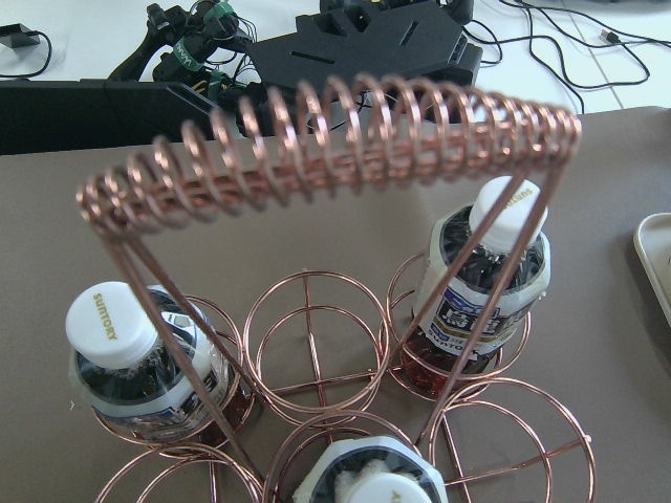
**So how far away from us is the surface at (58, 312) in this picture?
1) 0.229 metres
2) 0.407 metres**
2

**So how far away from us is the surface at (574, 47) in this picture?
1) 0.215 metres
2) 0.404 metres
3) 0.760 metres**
3

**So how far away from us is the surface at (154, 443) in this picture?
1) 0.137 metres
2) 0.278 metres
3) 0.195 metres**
2

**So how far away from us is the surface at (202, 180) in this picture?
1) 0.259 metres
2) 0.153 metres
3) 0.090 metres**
3

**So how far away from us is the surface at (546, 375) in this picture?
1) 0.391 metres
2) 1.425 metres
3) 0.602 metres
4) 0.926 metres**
1

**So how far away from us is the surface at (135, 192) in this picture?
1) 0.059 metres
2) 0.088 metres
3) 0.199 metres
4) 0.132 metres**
2

